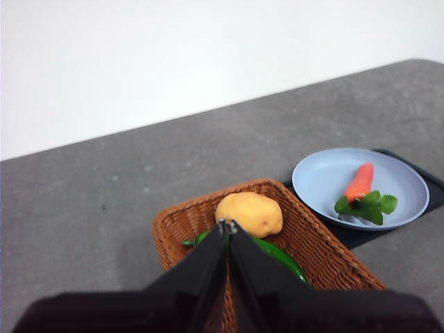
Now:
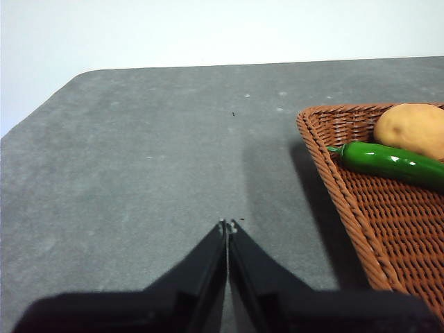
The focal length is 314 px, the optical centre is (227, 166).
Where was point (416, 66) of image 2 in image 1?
[256, 110]
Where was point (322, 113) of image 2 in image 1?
[173, 213]
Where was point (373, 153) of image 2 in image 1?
hidden
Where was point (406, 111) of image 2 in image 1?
[231, 204]
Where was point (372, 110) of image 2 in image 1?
[212, 199]
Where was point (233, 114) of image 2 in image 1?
[103, 207]
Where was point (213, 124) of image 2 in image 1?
[84, 227]
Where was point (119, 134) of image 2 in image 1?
out of view
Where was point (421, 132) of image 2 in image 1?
[244, 220]
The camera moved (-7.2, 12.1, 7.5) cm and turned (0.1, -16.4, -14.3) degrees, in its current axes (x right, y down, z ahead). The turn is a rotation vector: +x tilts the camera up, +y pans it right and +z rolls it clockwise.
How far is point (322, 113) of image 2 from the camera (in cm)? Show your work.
In image 1: (173, 213)
Lens distortion: small
Corrected for the turn = (173, 213) rotated by (-0.1, 16.4, 14.3) degrees = (253, 209)
Disparity in y = 209 - 113 = 96 px
Pixels from centre = 209 - 166 = 43 px
Depth = (focal length × move down - pixels from centre × move ahead) / disparity = (314 × 12.1 - 43 × 7.5) / 96 = (3799.4 - 322.5) / 96 = 3476.9 / 96 = 36.2 cm
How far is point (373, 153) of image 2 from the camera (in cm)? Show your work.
In image 1: hidden, so can't triangulate
Depth by eye ≈ 31.9 cm
